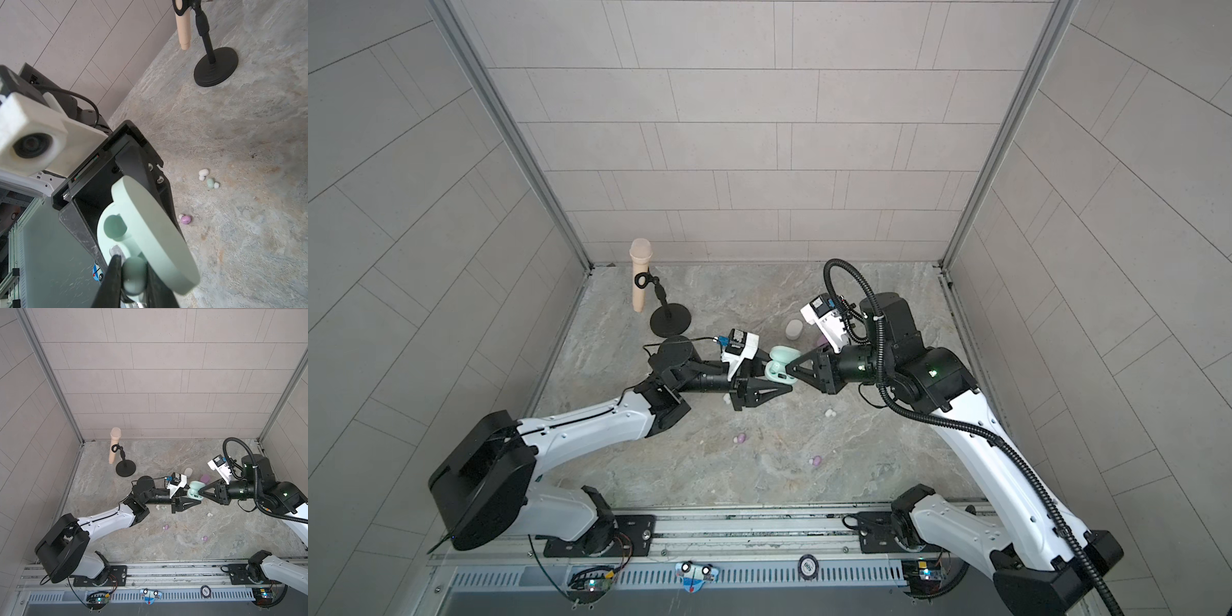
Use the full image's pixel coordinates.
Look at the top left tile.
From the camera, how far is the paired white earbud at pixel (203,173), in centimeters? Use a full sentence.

Seen from the camera, the paired white earbud at pixel (203,173) lies at a depth of 41.5 cm.

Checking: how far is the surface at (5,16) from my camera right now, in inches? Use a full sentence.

Along the camera's viewing axis, the surface at (5,16) is 18.8 in out.

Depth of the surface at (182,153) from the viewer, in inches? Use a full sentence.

The distance between the lens and the surface at (182,153) is 18.8 in.

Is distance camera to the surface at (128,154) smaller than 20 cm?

yes

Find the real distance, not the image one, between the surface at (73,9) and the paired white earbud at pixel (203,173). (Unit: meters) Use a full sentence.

Between the surface at (73,9) and the paired white earbud at pixel (203,173), the distance is 0.639 m.

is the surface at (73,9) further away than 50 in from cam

no

